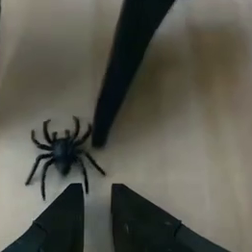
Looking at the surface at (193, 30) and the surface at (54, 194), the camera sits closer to the surface at (54, 194).
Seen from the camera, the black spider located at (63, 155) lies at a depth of 11.6 cm.
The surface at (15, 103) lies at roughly 12.7 cm from the camera.
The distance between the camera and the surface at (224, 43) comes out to 15.5 cm.
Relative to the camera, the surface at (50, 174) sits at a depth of 11.5 cm.
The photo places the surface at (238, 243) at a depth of 11.3 cm.
